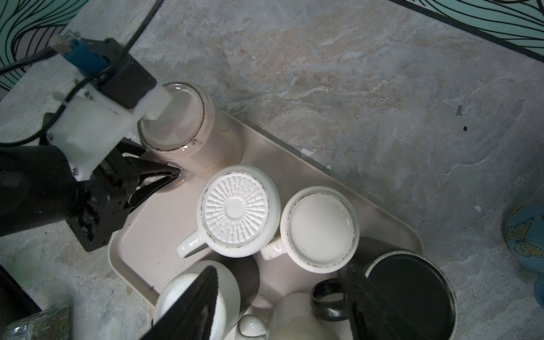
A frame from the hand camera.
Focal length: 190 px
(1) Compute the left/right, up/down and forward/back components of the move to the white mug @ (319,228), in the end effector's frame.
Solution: 1.7 in to the right, 2.1 in down, 3.4 in forward
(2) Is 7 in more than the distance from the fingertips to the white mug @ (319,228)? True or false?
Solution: true
